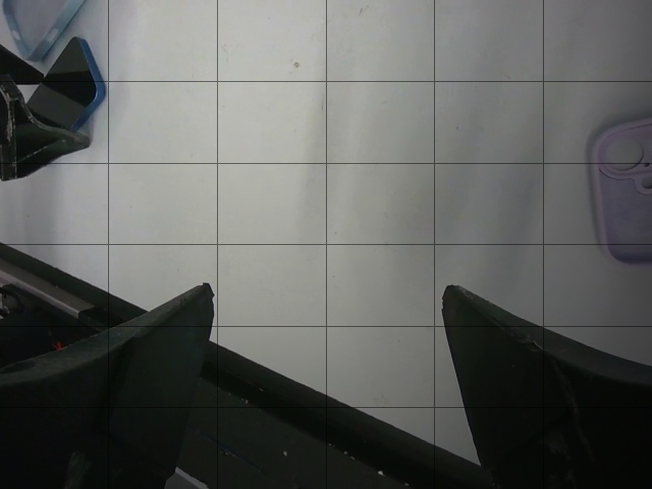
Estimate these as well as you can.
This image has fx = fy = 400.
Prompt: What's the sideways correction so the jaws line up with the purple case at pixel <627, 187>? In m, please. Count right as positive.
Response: 0.158

